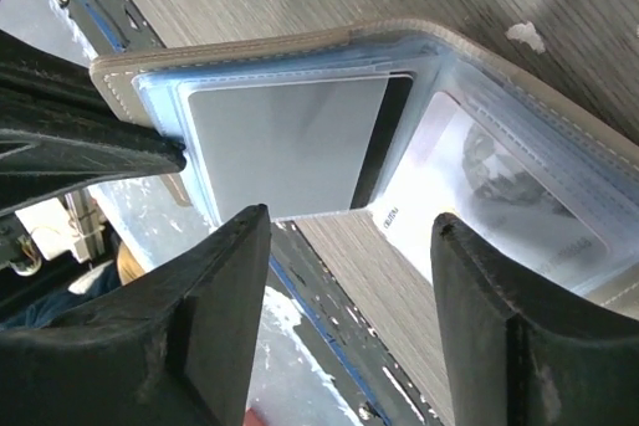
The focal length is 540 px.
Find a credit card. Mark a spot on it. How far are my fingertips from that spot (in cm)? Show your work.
Where the fingertips would meet: pixel (348, 221), depth ≈ 14.9 cm
Credit card: pixel (286, 147), depth ≈ 14.9 cm
Ahead = object depth - fingertip depth = 14.9 - 14.9 = 0.0 cm
Right of the fingertips ≈ -1.7 cm
Down from the fingertips ≈ -2.0 cm
Distance = √(ahead² + right² + down²) = √(0.0² + (-1.7)² + (-2.0)²) = 2.6 cm
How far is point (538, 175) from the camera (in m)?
0.142
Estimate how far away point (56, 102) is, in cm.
13.3
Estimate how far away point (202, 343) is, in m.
0.087
